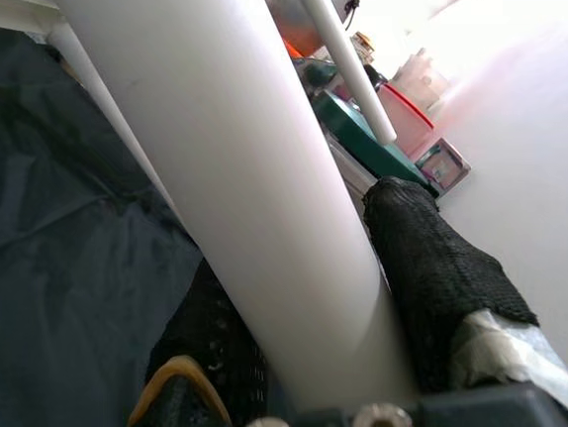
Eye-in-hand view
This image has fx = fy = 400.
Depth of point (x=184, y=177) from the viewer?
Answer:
Approx. 61 millimetres.
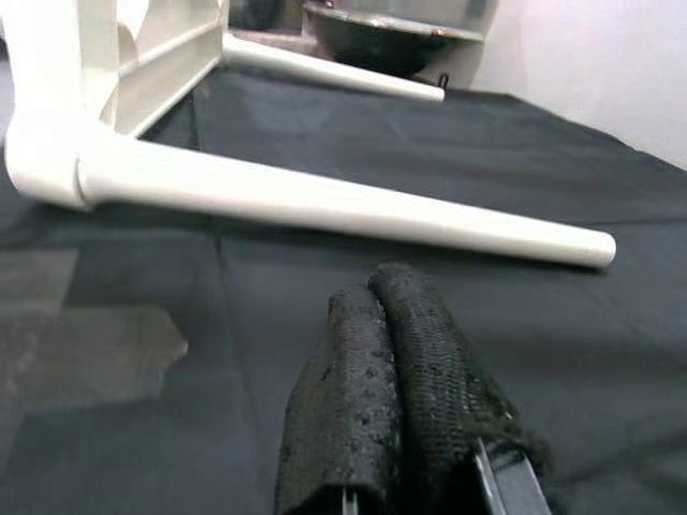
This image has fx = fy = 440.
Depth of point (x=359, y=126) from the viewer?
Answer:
Approx. 512 millimetres.
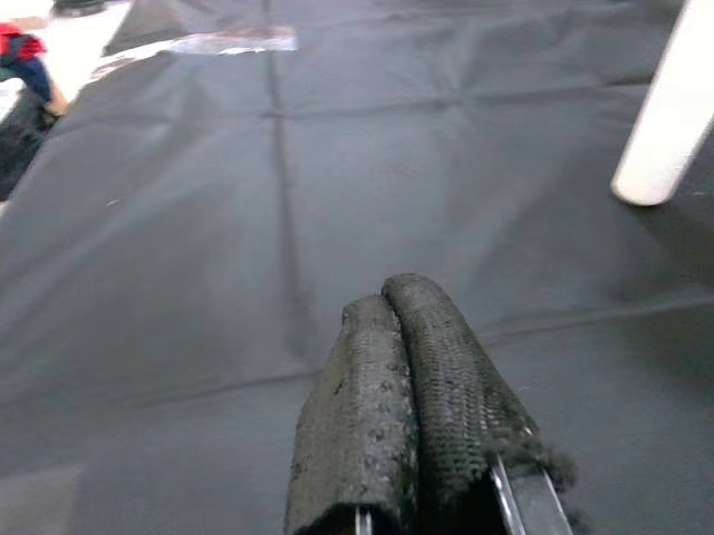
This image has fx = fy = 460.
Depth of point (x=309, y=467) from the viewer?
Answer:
Approx. 58 millimetres.
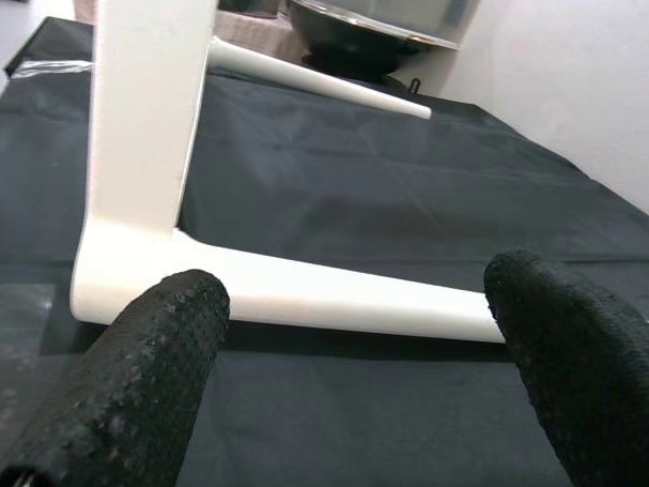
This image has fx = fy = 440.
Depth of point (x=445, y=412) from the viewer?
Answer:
Approx. 232 millimetres.
